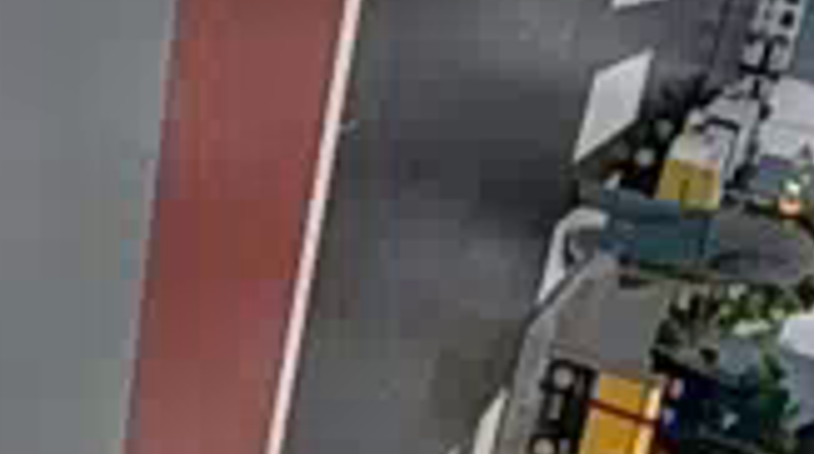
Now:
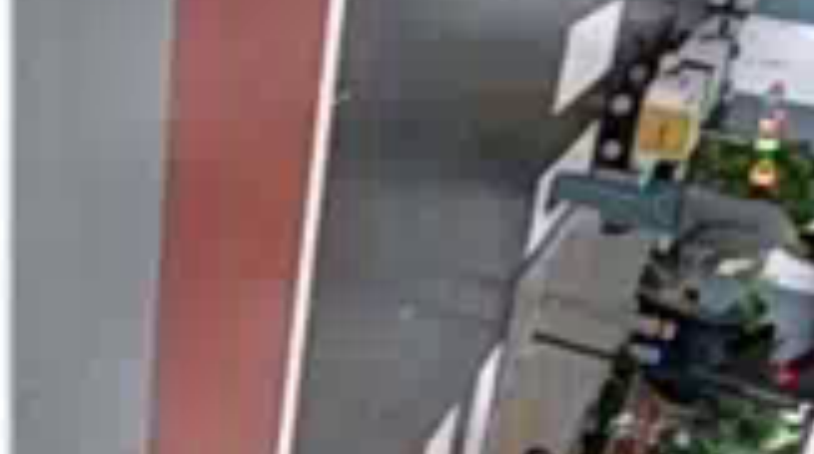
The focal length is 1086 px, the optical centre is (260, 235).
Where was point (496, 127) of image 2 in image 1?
[512, 173]
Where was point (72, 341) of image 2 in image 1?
[47, 350]
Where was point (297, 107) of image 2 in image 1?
[300, 132]
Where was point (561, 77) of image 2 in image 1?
[582, 126]
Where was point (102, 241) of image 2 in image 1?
[85, 251]
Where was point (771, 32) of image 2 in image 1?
[803, 96]
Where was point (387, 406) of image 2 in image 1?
[381, 444]
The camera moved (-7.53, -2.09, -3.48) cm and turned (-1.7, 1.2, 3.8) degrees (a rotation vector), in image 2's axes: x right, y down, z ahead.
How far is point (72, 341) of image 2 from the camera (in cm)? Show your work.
Same point in image 1: (47, 350)
Lens distortion: small
Without the rotation = (47, 350) rotated by (1.7, -1.2, -3.8) degrees = (31, 333)
Disparity in x = 31 - 72 = -41 px
Pixels from centre = 31 - 260 = -229 px
Depth = (focal length * move right - pixels from centre * move ahead) / disparity = (1086 * (-7.53) - (-229) * (-3.48)) / (-41) = (-8177.58 - 796.92) / (-41) = -8974.5 / (-41) = 218.9 cm
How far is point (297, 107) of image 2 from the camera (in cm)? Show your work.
Same point in image 1: (300, 132)
Lens distortion: small
Without the rotation = (300, 132) rotated by (1.7, -1.2, -3.8) degrees = (269, 98)
Disparity in x = 269 - 297 = -28 px
Pixels from centre = 269 - 260 = 9 px
Depth = (focal length * move right - pixels from centre * move ahead) / disparity = (1086 * (-7.53) - 9 * (-3.48)) / (-28) = (-8177.58 - (-31.32)) / (-28) = -8146.26 / (-28) = 290.9 cm
